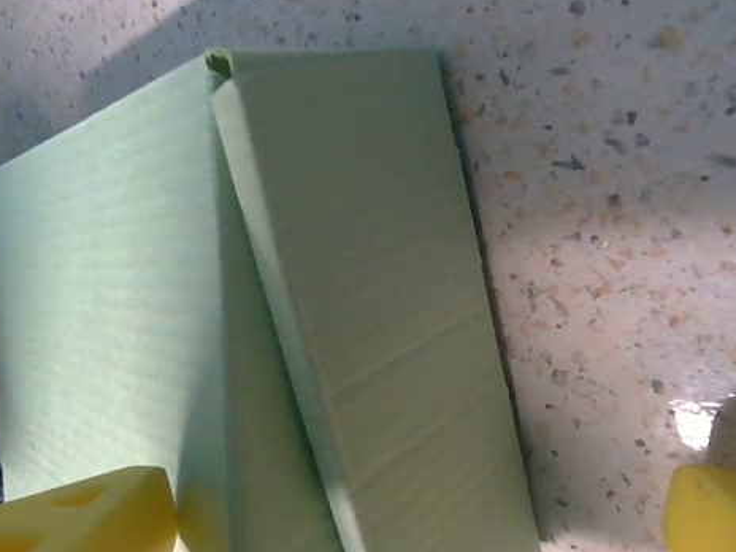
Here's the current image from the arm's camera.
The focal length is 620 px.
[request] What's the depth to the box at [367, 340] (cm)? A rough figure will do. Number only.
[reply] 9
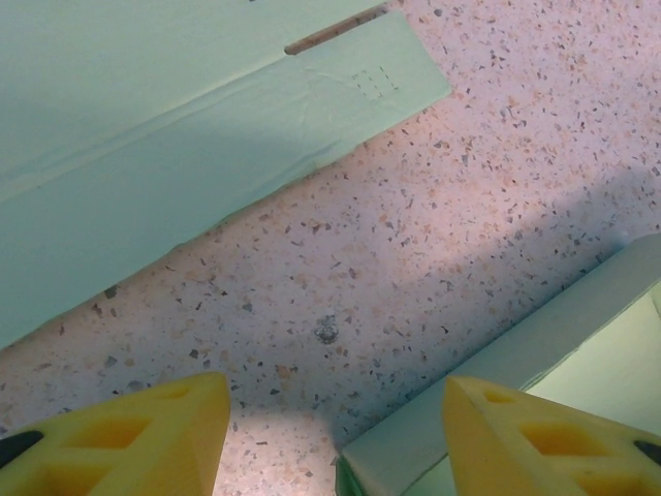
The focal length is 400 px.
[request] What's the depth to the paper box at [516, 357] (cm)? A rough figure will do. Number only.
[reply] 13
